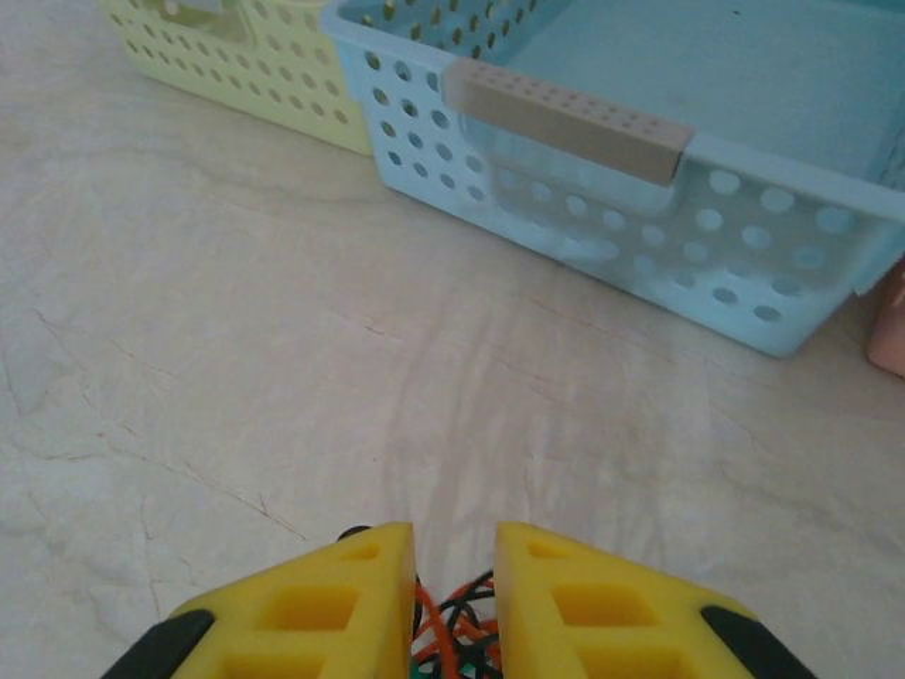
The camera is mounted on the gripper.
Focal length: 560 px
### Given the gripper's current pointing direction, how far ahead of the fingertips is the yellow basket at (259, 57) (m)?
0.231 m

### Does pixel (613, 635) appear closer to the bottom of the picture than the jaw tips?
yes

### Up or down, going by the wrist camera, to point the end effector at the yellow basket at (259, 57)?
up

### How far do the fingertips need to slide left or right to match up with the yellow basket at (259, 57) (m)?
left 0.093 m

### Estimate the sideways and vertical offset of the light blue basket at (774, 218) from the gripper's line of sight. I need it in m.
right 0.090 m and up 0.035 m

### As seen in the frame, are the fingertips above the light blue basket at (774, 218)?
no

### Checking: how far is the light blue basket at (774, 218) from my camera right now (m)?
0.155 m

